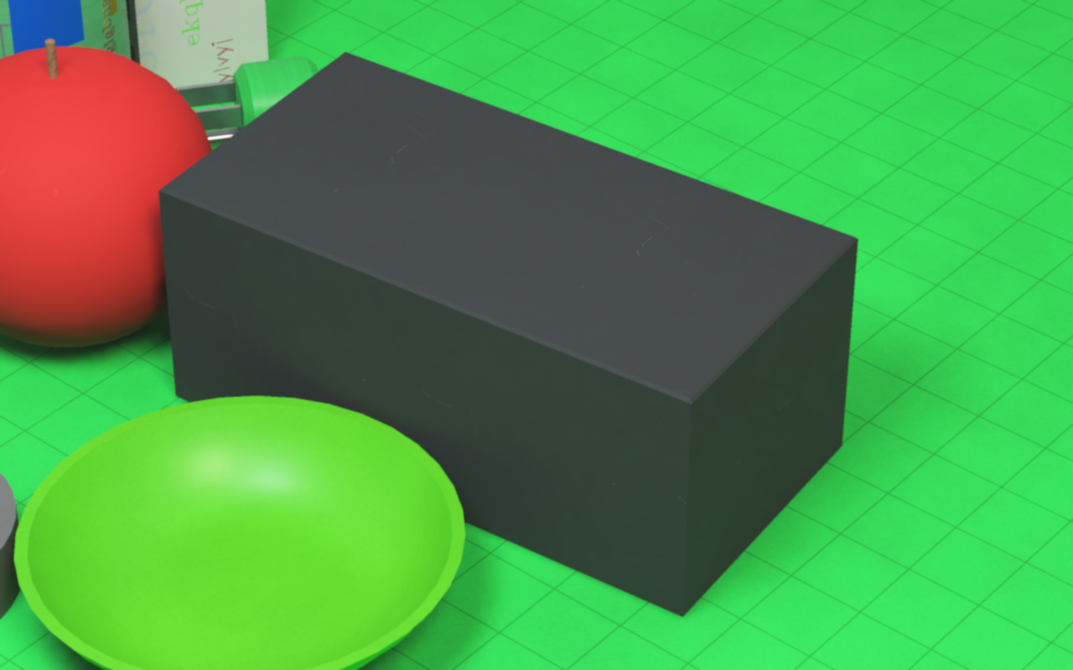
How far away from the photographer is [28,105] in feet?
2.57

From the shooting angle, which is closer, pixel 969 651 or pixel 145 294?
pixel 969 651

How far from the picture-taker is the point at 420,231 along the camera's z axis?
2.466 ft

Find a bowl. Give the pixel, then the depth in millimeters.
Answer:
(240, 539), 755 millimeters

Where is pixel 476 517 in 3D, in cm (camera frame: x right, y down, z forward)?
(-1.5, 4.4, 76.2)

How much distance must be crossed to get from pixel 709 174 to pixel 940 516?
15.7cm

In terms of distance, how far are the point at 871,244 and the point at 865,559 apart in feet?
0.43

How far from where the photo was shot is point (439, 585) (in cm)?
71.4

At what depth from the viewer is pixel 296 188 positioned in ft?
2.51

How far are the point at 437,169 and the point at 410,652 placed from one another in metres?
0.12

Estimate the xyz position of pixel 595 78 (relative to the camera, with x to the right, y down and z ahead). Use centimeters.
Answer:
(1.7, -7.6, 92.9)

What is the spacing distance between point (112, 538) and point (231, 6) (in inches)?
8.56

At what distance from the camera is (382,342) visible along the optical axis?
0.75 meters

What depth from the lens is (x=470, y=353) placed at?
733 mm

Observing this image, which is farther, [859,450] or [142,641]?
[859,450]

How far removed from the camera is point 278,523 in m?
0.76

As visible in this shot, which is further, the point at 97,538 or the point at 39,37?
the point at 39,37

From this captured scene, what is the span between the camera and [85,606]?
729mm
